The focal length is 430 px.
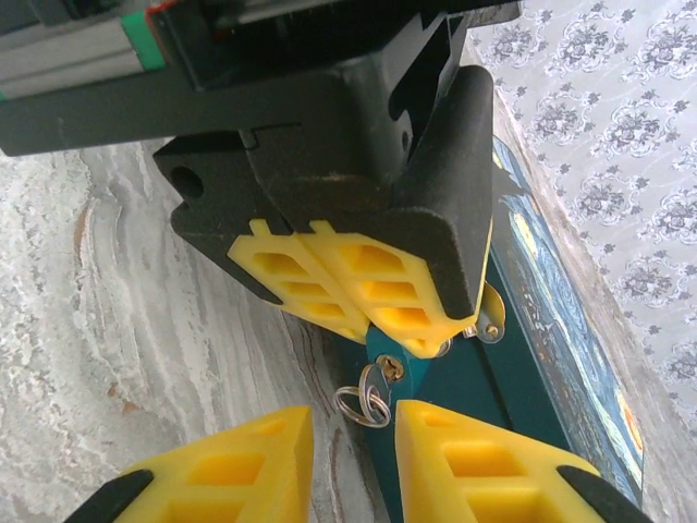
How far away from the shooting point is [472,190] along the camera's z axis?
7.1 cm

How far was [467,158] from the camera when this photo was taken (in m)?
0.07

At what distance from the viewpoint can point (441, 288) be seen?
0.07 meters

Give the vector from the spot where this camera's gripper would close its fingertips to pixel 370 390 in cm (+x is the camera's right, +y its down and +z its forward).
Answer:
(0.4, -0.3, 1.4)

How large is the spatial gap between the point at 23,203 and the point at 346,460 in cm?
15.7

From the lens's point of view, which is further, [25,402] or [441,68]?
[25,402]

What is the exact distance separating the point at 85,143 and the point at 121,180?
113 millimetres

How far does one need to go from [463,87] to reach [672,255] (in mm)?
548

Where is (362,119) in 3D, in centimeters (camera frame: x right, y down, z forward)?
(0.1, -1.6, 4.8)

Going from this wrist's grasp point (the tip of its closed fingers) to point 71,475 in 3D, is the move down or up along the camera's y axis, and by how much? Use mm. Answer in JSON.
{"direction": "down", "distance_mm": 26}

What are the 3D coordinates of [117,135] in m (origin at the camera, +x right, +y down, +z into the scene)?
(-0.034, -0.018, 0.062)

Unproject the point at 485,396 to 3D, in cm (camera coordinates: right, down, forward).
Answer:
(4.7, 4.7, 14.8)

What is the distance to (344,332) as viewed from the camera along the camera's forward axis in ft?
0.38

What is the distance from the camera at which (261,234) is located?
7.4 cm

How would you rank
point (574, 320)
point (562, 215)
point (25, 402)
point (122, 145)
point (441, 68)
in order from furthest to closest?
point (562, 215)
point (574, 320)
point (122, 145)
point (25, 402)
point (441, 68)

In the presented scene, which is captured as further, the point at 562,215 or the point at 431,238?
the point at 562,215

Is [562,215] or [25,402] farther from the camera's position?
[562,215]

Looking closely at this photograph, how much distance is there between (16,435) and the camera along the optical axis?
0.385ft

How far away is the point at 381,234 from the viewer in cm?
6.4

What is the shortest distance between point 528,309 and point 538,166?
0.44 m

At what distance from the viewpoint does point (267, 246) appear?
7.7 cm

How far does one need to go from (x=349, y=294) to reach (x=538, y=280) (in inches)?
4.72

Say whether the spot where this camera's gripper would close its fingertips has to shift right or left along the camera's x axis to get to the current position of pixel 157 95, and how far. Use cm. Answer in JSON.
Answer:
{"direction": "left", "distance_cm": 2.6}

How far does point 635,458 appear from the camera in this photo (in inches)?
7.11

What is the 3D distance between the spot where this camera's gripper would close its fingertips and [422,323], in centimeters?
2.7

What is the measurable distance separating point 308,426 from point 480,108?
0.237 ft

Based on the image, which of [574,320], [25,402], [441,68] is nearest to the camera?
[441,68]
